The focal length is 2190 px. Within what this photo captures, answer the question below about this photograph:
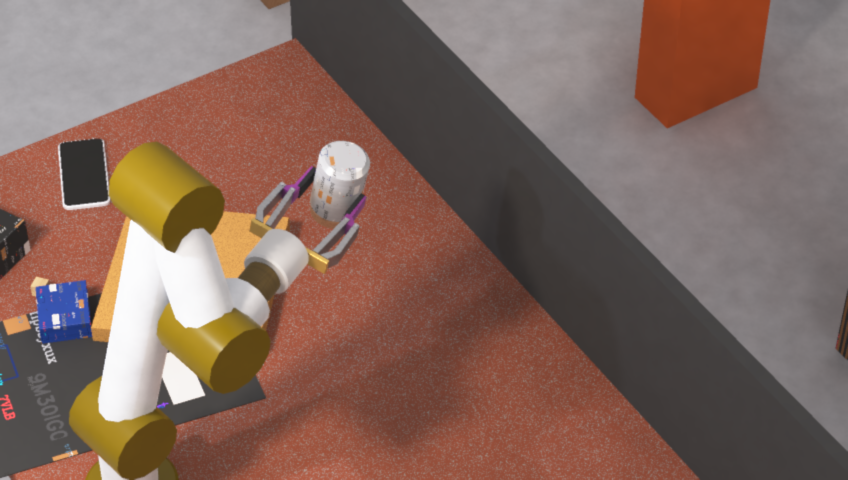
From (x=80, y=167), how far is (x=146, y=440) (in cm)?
69.6

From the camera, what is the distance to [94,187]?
326.4cm

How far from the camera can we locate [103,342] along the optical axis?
305.6cm

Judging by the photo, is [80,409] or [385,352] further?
[385,352]

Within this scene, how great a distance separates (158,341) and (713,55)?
7.392ft

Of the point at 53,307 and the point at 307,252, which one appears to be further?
the point at 53,307

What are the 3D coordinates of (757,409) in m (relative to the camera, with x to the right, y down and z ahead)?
(0.409, 0.208, 2.685)

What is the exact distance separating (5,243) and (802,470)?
46.65 inches

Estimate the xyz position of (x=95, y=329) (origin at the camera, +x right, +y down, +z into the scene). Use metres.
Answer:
(-0.456, 0.124, 3.040)

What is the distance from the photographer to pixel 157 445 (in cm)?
274.6

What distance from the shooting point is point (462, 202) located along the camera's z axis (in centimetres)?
320.5

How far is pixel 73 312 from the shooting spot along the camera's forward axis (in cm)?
305.3

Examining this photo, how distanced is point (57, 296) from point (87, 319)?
64 mm

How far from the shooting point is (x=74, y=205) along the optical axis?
3.238 m

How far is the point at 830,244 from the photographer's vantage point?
4.473 meters

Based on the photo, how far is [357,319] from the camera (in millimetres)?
3091

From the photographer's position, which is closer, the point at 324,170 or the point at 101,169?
the point at 324,170
